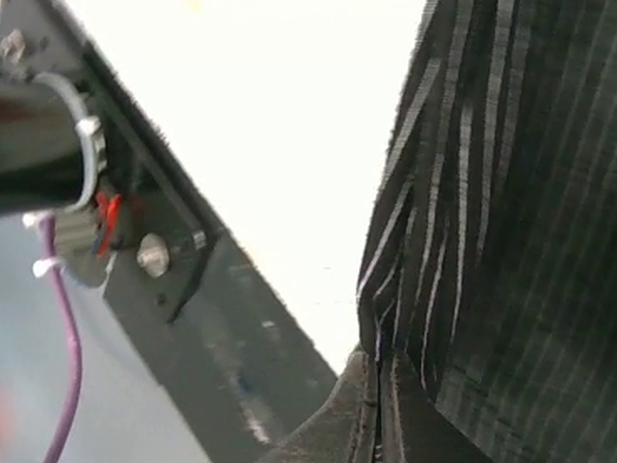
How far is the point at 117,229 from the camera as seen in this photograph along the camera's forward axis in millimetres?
345

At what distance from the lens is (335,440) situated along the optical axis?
90 mm

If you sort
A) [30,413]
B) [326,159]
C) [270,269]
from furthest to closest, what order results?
[30,413] > [270,269] > [326,159]

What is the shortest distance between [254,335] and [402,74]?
13.5 cm

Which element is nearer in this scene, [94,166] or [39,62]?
[94,166]

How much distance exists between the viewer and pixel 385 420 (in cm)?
10.1

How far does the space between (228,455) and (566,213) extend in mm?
224

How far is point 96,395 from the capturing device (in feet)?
1.402

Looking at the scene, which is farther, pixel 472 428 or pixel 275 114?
pixel 275 114

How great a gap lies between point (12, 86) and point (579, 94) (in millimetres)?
261

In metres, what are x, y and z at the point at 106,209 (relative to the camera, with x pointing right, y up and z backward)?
(-0.099, 0.010, -0.340)

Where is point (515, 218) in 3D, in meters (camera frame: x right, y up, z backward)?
(0.056, 0.004, -0.175)

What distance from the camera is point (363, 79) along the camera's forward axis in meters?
0.213

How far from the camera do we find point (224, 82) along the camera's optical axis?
0.264 meters

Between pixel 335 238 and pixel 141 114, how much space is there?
127 mm

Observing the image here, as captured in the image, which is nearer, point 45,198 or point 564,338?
point 564,338

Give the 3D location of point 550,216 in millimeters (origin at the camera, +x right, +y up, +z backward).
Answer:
(64, 4, -169)

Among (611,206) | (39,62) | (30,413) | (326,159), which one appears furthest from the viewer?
(30,413)

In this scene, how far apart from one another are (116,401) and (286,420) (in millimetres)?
165

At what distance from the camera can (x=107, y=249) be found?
0.355m

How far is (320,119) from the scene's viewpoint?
9.08 inches

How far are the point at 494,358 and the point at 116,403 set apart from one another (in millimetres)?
284

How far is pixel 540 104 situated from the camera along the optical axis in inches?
6.32
